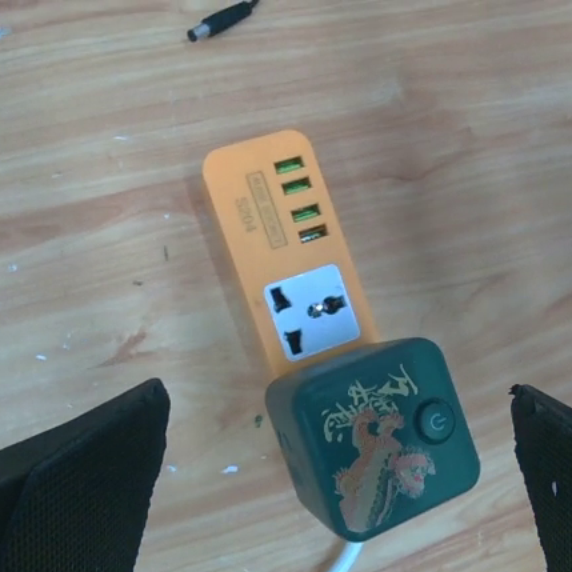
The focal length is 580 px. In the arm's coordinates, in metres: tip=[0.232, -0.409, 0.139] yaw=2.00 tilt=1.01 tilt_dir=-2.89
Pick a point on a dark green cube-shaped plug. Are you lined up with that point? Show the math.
Dark green cube-shaped plug: at (366, 412)
Going straight down, the gripper lands at: (309, 395)
Error right in the image ≈ 0.019 m
Error up in the image ≈ -0.005 m
Image right, in the arm's axes = (cos(yaw), sin(yaw)) = (cos(2.00), sin(2.00)) = (-0.416, 0.909)
Image up, in the arm's axes = (-sin(yaw), cos(yaw)) = (-0.909, -0.416)
Move = error right × image right + error up × image up = 0.019 × (-0.416, 0.909) + (-0.005) × (-0.909, -0.416) = (-0.003, 0.019) m
Goal = tip + move = (0.232, -0.409) + (-0.003, 0.019) = (0.229, -0.390) m
Length of the move = √((-0.003)² + 0.019²) = 0.019 m
Lined up (within 0.02 m)? 0.019 < 0.02, so yes
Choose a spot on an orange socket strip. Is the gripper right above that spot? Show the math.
Orange socket strip: at (264, 180)
Going straight down, the gripper lands at: (309, 395)
Error right in the image ≈ -0.009 m
Error up in the image ≈ 0.090 m
Image right, in the arm's axes = (cos(yaw), sin(yaw)) = (cos(2.00), sin(2.00)) = (-0.416, 0.909)
Image up, in the arm's axes = (-sin(yaw), cos(yaw)) = (-0.909, -0.416)
Move = error right × image right + error up × image up = -0.009 × (-0.416, 0.909) + 0.090 × (-0.909, -0.416) = (-0.078, -0.046) m
Goal = tip + move = (0.232, -0.409) + (-0.078, -0.046) = (0.154, -0.455) m
Length of the move = √((-0.078)² + (-0.046)²) = 0.091 m
Lined up (within 0.02 m)? 0.091 ≥ 0.02, so no
